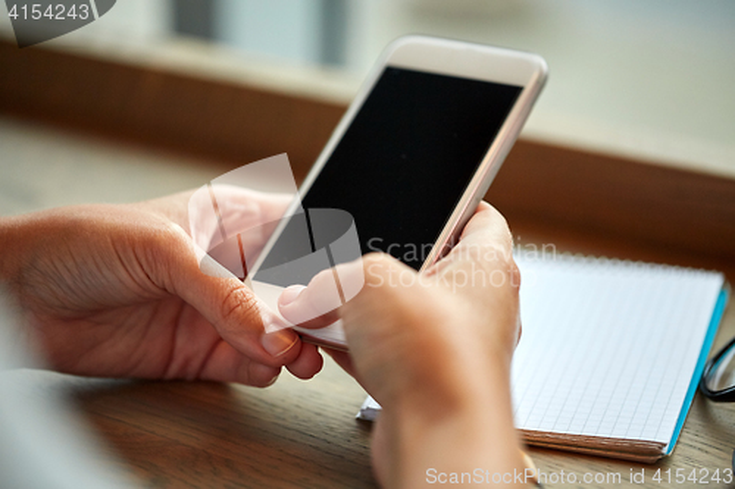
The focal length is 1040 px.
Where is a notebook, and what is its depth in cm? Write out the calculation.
Pixel: (609, 353)
Edges: (362, 417), (723, 288)
Apparent size = sqrt((723 - 362)^2 + (417 - 288)^2) = 383 px
Physical size: about 16.5 cm
Depth = focal length * physical size / apparent size = 1040 * 16.5 / 383 = 44.8 cm
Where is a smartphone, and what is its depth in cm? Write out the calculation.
Pixel: (412, 156)
Edges: (274, 309), (509, 50)
Apparent size = sqrt((509 - 274)^2 + (309 - 50)^2) = 350 px
Physical size: about 15.7 cm
Depth = focal length * physical size / apparent size = 1040 * 15.7 / 350 = 46.7 cm
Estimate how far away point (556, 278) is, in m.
0.511
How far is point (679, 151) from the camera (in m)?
0.552
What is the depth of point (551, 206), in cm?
57.9
